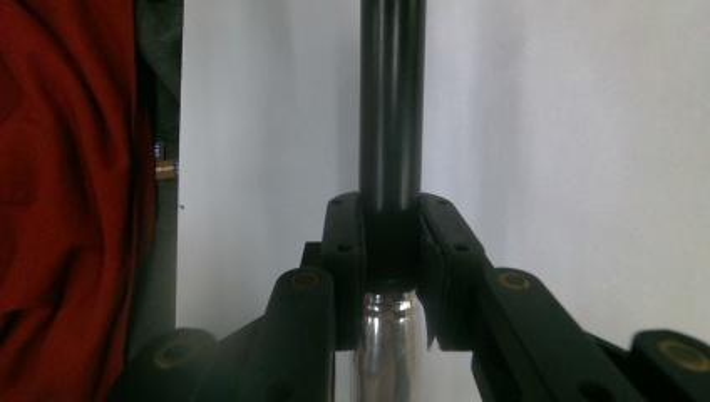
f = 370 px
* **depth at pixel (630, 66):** 5.9 in
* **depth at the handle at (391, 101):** 3.0 in
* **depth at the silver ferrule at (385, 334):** 3.3 in
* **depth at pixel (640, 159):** 5.9 in
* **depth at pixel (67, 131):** 8.5 in
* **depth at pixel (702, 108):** 5.7 in
